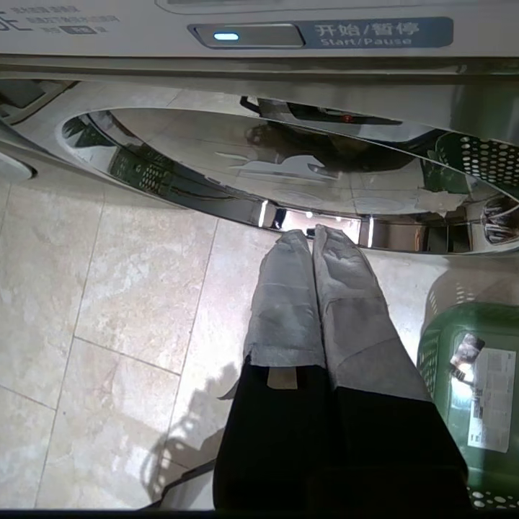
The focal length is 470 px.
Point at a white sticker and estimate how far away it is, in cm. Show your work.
Position in the image: (492, 384)
Opposite edges: (487, 448), (496, 349)
Size in pixels = √((496 − 487)² + (448 − 349)²) = 99 px
Actual size ≈ 19.2 cm
Depth = focal length × actual size ÷ size in pixels = 470 × 19.2 ÷ 99 = 91.2 cm
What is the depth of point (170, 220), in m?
1.161
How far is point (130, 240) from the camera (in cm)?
119.8
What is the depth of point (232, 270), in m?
1.094
